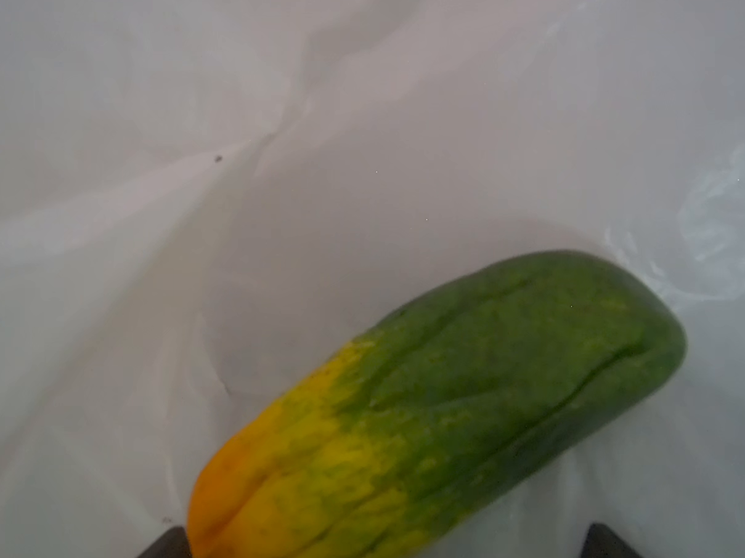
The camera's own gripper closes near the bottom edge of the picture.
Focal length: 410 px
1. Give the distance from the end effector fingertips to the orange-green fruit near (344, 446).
2.5 cm
